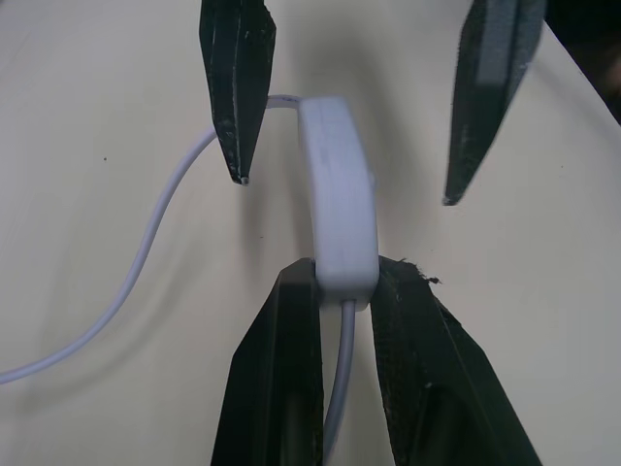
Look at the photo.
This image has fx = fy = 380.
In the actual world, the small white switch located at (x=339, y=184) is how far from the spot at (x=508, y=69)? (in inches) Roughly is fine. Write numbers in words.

Two inches

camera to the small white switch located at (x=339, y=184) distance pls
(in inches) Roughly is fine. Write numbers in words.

Three inches

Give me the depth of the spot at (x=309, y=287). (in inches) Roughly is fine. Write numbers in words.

Three inches

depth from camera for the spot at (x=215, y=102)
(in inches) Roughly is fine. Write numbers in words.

Four inches

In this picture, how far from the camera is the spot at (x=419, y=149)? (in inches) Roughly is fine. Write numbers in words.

Seven inches

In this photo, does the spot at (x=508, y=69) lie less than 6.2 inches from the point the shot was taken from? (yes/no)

Yes

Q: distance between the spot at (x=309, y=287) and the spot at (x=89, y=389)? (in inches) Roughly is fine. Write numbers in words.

Five inches

